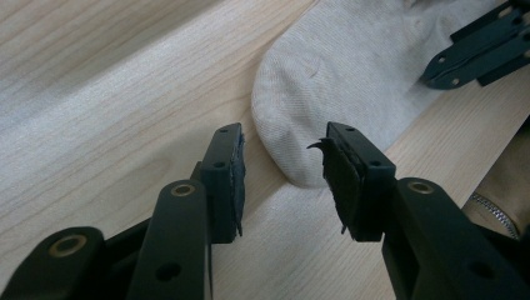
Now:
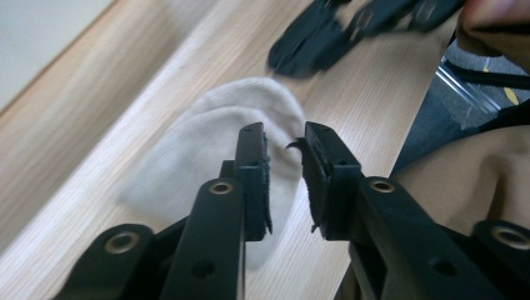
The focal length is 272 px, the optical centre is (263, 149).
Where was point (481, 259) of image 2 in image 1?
on the gripper
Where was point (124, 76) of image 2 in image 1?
out of view
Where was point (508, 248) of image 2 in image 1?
on the gripper
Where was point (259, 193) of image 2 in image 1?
on the gripper
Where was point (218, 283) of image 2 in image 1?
on the gripper
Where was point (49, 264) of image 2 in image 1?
[239, 41]
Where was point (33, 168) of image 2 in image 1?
out of view
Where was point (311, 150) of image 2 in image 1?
on the gripper
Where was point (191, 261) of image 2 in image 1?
on the gripper
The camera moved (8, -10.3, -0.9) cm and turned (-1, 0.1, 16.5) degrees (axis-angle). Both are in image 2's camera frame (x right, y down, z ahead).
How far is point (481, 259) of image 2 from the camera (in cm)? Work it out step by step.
Match in image 1: it moves with the camera, so can't triangulate
Estimated depth ≈ 5.3 cm
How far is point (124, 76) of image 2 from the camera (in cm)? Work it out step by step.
Match in image 1: out of view, so can't triangulate
Estimated depth ≈ 15.7 cm
